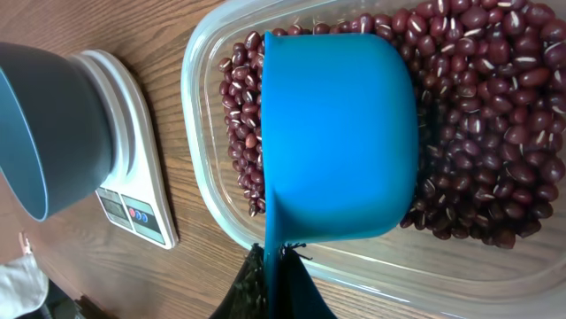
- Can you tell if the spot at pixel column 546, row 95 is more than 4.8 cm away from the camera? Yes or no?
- yes
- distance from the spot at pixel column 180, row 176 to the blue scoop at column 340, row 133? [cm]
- ~24.1 cm
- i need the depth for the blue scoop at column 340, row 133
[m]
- ~0.090 m
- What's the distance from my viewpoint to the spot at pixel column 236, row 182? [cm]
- ~16.1 cm
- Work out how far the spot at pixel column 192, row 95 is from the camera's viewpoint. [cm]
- ~14.0 cm
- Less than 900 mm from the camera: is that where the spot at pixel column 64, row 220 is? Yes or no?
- yes
